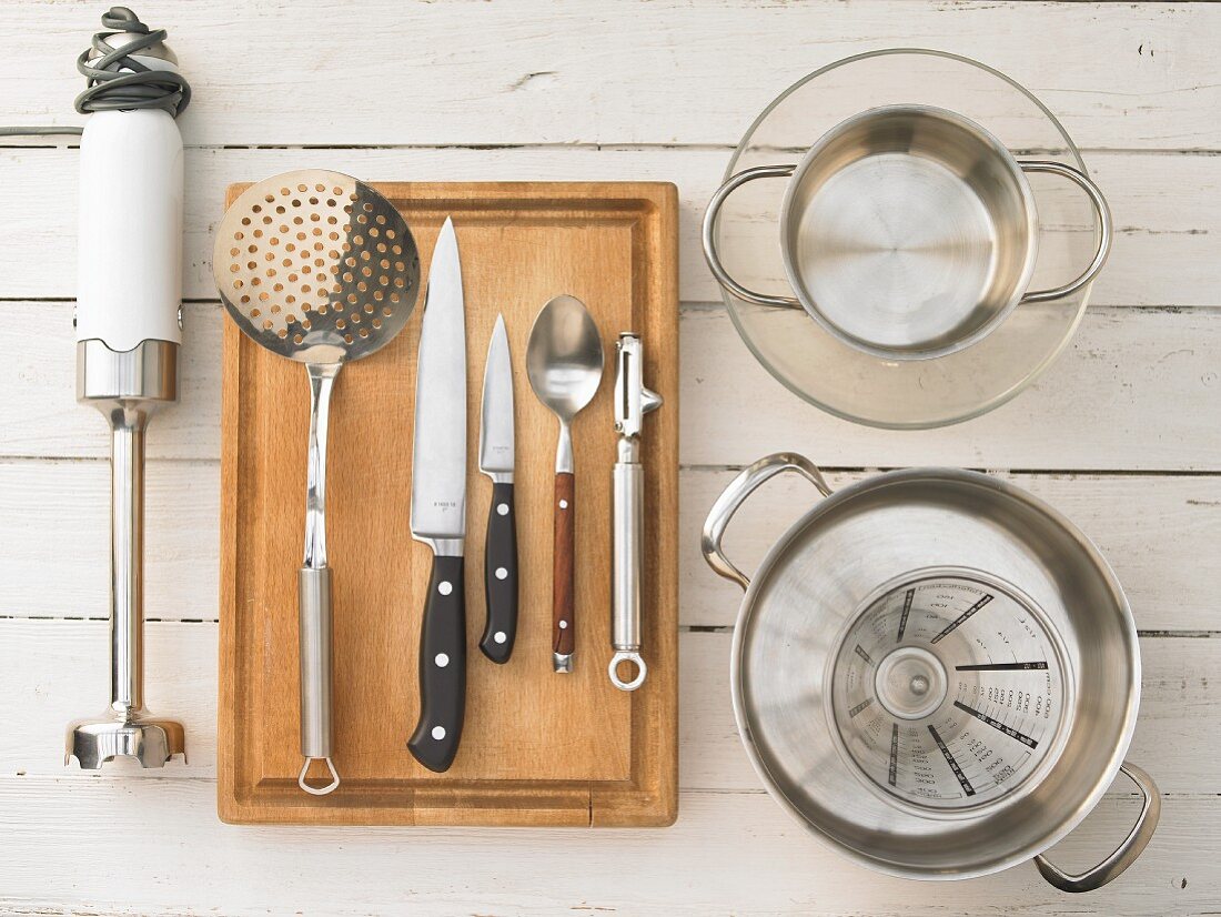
the depth at the stainless steel pot at pixel (935, 673)? A rough figure will do. approximately 727 millimetres
i need the depth for the immersion blender
A rough figure will do. approximately 754 millimetres
Compute the depth of the point at (1131, 358) in camera coordinates. A rough figure will do. approximately 790 millimetres
How far into the scene is the blender metal shaft, counting from the camera? A rough figure will do. approximately 764 millimetres
Could you tell me how far apart the stainless steel pot at pixel (935, 673) and the point at (14, 140) really are? A rough figure will do. approximately 645 millimetres
Tell me if the point at (483, 234) is beyond 330 millimetres from the camera. yes
Does the gap between the lens and the serving spoon exceed 2000 millimetres? no
How far into the scene is the point at (14, 140), counting from the camera? A rough figure will do. approximately 803 millimetres
